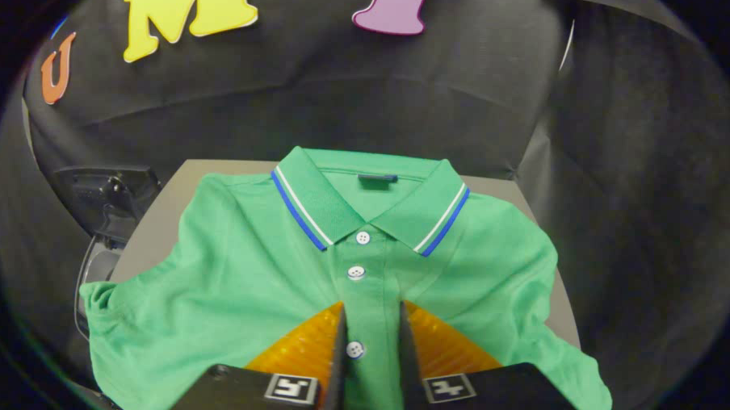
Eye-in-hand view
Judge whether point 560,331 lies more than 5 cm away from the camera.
Yes
